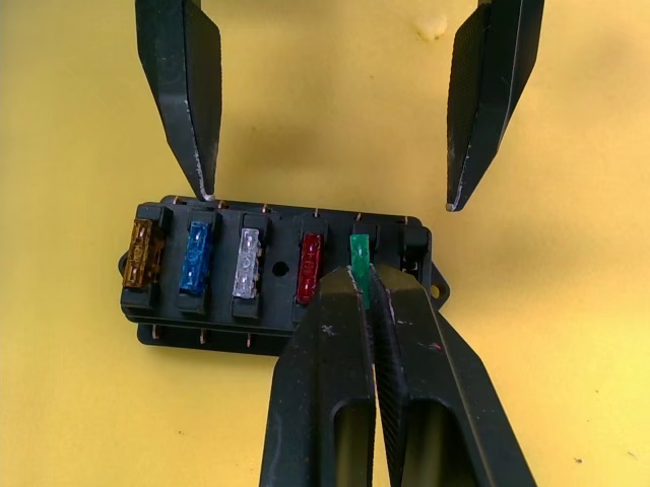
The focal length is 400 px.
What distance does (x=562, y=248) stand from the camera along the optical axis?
15.0cm

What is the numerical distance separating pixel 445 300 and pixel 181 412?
0.309 ft

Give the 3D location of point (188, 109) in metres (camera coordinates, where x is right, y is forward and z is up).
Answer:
(-0.034, 0.097, 0.033)

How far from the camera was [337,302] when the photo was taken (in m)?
0.07

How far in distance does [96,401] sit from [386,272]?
0.342ft

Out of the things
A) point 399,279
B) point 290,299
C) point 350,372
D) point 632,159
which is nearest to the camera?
point 350,372

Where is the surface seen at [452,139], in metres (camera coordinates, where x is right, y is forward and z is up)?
(0.036, 0.114, 0.029)

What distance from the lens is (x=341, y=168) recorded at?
0.504ft

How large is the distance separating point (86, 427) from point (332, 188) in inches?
4.53

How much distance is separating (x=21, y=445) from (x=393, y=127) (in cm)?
16.8

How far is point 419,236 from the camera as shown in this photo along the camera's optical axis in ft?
0.41

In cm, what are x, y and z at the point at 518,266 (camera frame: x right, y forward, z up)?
(7.1, 14.7, -0.9)

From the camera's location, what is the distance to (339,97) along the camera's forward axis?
0.16 m

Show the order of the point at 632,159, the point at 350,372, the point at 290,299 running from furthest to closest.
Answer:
the point at 632,159 > the point at 290,299 > the point at 350,372

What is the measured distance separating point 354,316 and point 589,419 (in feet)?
0.39

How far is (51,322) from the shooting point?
134 millimetres

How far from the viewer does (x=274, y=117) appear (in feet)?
0.51

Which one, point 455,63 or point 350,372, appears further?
point 455,63

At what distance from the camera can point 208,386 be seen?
0.13 meters

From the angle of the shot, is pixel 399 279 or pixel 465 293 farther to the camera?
pixel 465 293

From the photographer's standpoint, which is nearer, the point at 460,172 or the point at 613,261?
the point at 460,172

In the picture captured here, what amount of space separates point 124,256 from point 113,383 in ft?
0.14

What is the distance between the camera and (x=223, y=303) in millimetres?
118
